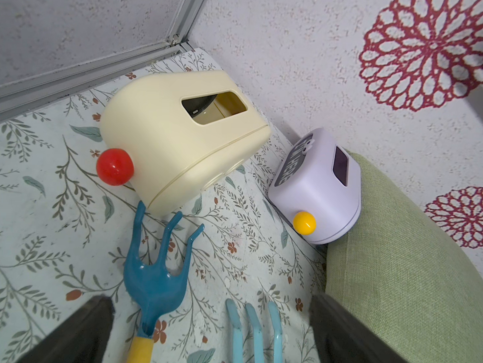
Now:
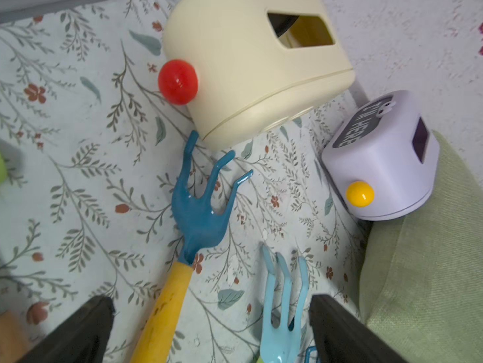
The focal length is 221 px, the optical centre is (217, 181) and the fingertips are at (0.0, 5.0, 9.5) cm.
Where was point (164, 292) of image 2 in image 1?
out of view
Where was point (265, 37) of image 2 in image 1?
[182, 119]
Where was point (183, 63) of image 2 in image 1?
[117, 151]
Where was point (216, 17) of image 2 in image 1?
[140, 112]
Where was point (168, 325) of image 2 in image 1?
out of view
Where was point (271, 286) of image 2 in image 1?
[239, 339]
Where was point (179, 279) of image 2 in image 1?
[139, 356]
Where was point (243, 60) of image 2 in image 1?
[168, 140]
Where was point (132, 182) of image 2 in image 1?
[83, 265]
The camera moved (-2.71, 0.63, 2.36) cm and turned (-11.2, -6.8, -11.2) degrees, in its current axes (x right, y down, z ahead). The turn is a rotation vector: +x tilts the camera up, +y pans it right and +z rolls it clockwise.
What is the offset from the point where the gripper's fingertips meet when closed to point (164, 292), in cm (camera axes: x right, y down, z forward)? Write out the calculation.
Same point in image 1: out of view, so can't triangulate
Estimated depth: about 16.3 cm
Right of the camera: about -3.9 cm
Down from the camera: about 7.7 cm
From the fingertips = (right, down, depth) - fingertips = (-3.9, 7.7, 16.3) - (0.0, 5.0, 9.5) = (-3.9, 2.7, 6.8) cm
Is that point where the fingertips would close? no
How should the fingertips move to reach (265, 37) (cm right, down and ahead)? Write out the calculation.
Same point in image 1: (182, 119)
Lens distortion: small
Without the rotation = (182, 119) rotated by (11.2, 6.8, 11.2) degrees = (225, 66)
Parallax in x = 225 - 265 = -40 px
Pixels from centre = 225 - 217 = 8 px
Depth = (focal length * move right - pixels from centre * move ahead) / parallax = (221 * (-2.71) - 8 * 2.36) / (-40) = (-598.91 - 18.88) / (-40) = -617.79 / (-40) = 15.4 cm
Right of the camera: about 3.4 cm
Down from the camera: about -9.5 cm
From the fingertips = (right, down, depth) - fingertips = (3.4, -9.5, 15.4) - (0.0, 5.0, 9.5) = (3.4, -14.5, 5.9) cm
Is that point where the fingertips would close? no
